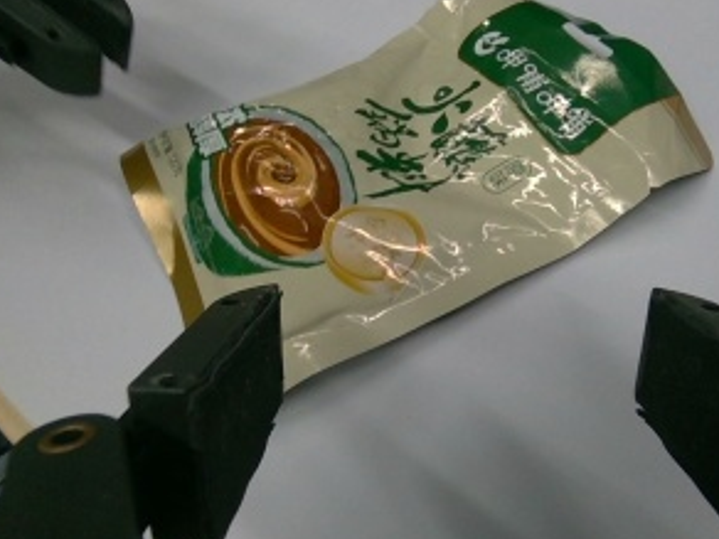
(1) Where along the depth axis is the point at (279, 126), counting from the camera, in m? Round it.
Solution: 0.18
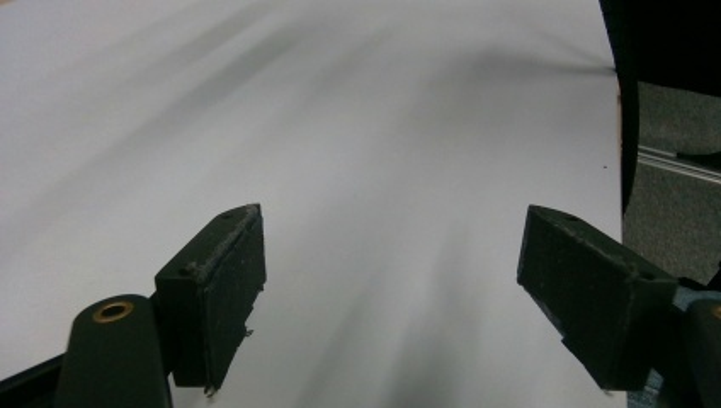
(2) Where along the depth axis is the point at (158, 322), counting from the camera, in m? Round it.
Solution: 0.07
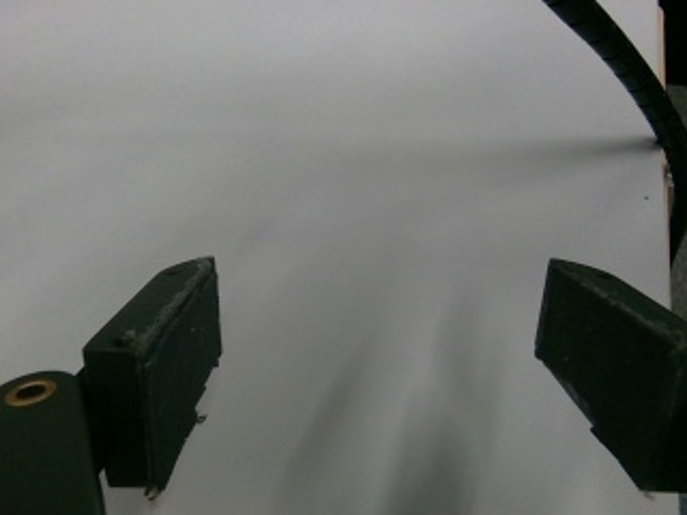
(3) Where along the depth axis is the point at (11, 80), counting from the camera, in m? Round it.
Solution: 0.27
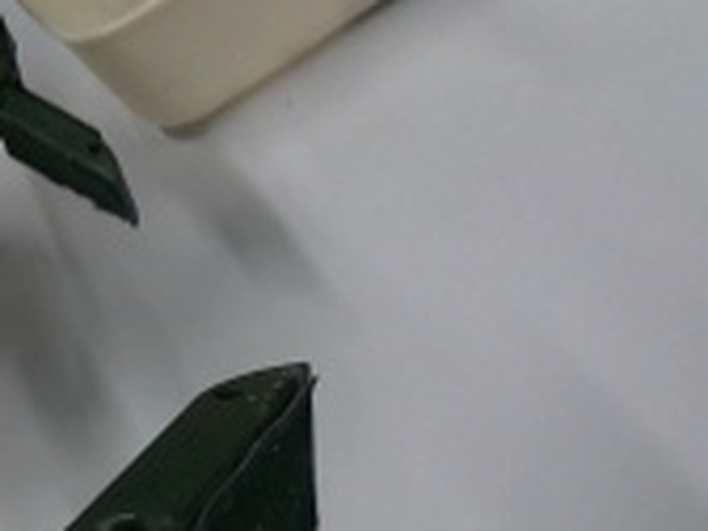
(4) Where along the depth axis is the point at (330, 368), counting from the camera, in m? Round it.
Solution: 0.26
